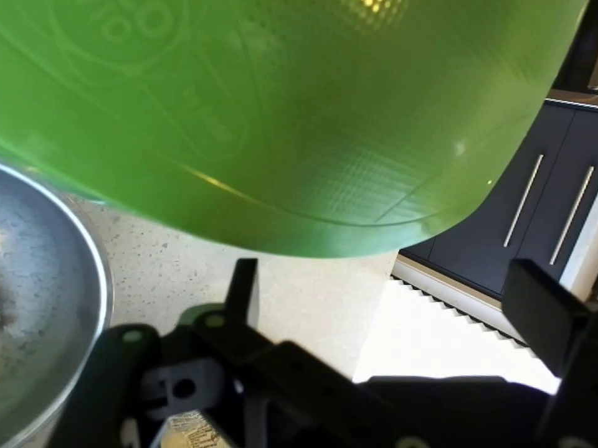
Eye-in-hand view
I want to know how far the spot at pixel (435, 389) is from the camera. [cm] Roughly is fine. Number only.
9

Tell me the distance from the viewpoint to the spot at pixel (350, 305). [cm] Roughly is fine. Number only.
59

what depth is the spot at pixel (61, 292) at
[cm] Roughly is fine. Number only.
29

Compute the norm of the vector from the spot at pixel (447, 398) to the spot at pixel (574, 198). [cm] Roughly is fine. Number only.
164

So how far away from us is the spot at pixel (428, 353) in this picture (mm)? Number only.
1478

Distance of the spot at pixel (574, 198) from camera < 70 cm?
No.

